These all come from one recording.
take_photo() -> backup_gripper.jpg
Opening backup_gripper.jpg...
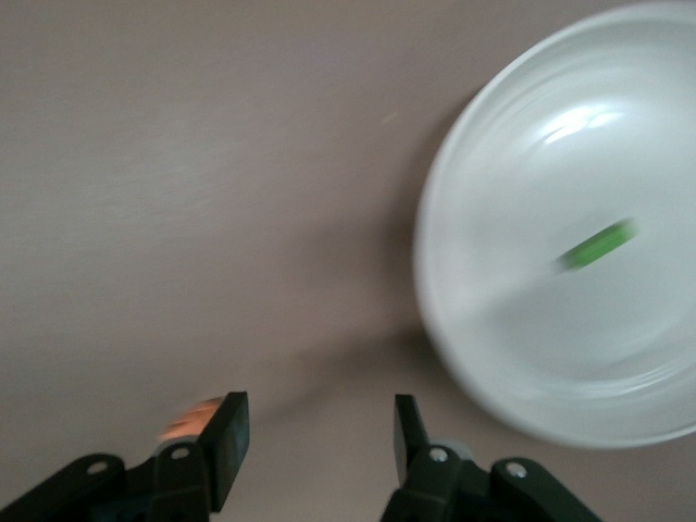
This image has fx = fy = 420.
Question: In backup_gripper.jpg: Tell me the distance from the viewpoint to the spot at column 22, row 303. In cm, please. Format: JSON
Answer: {"value_cm": 21.8}

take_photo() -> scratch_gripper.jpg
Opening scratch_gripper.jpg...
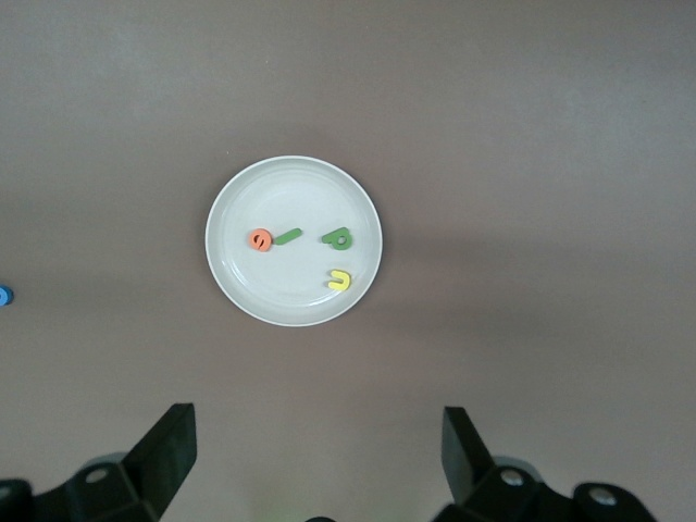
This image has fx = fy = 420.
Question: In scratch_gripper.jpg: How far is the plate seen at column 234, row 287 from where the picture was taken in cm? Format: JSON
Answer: {"value_cm": 49.7}

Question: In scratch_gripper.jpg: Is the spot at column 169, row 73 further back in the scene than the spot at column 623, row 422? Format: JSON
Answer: {"value": false}

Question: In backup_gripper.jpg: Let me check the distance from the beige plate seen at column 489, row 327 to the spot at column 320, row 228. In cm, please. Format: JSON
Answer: {"value_cm": 10.0}

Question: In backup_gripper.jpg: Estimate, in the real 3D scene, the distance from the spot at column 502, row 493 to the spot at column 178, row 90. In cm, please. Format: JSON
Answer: {"value_cm": 21.0}

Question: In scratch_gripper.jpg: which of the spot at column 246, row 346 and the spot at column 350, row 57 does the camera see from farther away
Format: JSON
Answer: {"value": "spot at column 246, row 346"}

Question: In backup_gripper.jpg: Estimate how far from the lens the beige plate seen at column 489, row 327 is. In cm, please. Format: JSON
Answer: {"value_cm": 21.3}

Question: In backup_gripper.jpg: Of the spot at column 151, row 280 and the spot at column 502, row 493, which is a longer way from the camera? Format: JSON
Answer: {"value": "spot at column 151, row 280"}

